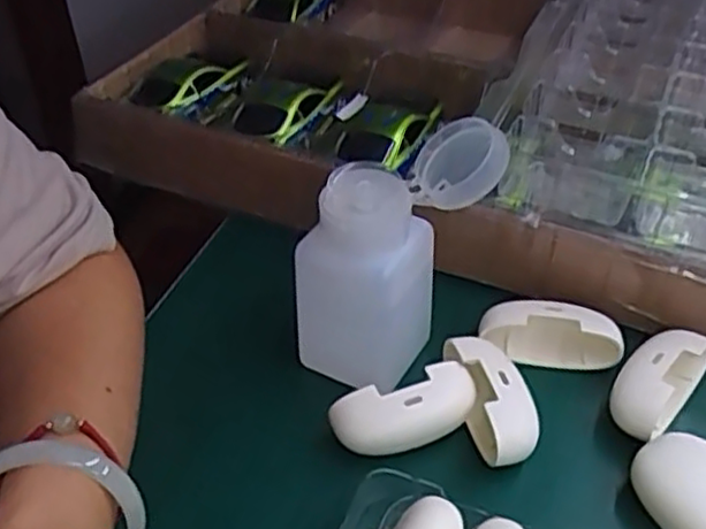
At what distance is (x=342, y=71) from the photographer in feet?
1.862

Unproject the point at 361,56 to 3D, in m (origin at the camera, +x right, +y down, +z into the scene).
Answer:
(0.006, -0.149, 0.556)

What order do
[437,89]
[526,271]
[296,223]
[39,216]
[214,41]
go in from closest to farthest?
[39,216] < [526,271] < [296,223] < [437,89] < [214,41]

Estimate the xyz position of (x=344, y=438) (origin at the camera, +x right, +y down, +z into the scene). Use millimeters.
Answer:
(-4, 79, 353)

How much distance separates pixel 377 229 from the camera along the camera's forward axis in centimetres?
33.6

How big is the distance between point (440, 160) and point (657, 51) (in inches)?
9.24

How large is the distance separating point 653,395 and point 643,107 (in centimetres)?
18.9

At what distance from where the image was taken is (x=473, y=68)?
1.761ft

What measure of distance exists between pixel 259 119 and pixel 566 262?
22.1 cm

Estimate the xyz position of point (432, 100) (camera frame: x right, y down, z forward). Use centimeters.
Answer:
(5.7, -11.8, 55.8)

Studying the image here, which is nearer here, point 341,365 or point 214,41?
point 341,365

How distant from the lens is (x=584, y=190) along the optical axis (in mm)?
387

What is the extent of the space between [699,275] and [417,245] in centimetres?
13.7

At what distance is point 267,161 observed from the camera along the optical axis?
0.459 metres

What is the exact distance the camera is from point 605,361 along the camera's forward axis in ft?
1.258

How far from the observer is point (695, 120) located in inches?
18.11

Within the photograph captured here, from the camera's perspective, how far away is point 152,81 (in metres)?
0.547

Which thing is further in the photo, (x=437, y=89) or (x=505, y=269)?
(x=437, y=89)

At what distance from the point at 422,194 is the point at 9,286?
0.603 feet

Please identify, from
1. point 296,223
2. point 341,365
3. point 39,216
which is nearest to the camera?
point 39,216

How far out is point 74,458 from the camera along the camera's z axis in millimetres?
263

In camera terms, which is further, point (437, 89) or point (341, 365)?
point (437, 89)

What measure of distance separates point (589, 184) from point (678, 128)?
12.4cm
